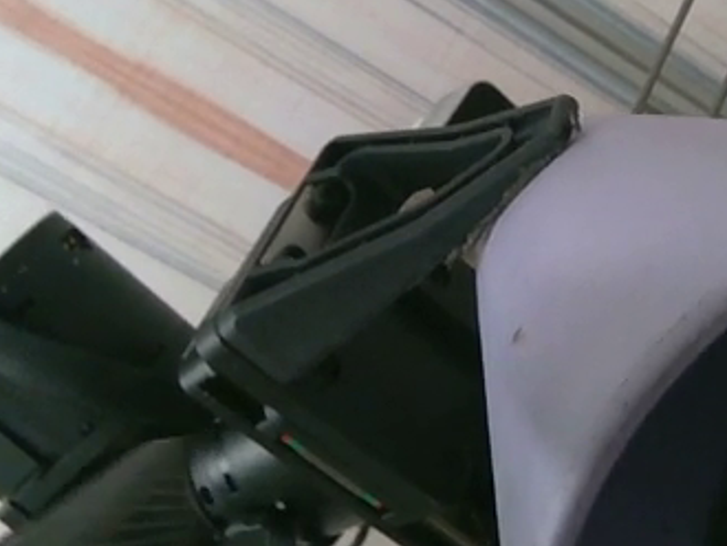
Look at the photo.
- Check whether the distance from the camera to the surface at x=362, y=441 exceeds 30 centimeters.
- nope
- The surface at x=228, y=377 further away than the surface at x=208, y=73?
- nope
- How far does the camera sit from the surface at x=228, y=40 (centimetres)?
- It's roughly 75.6 centimeters from the lens.
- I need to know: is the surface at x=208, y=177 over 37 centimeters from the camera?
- yep
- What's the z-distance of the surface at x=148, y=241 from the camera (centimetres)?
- 74.7 centimeters, roughly.
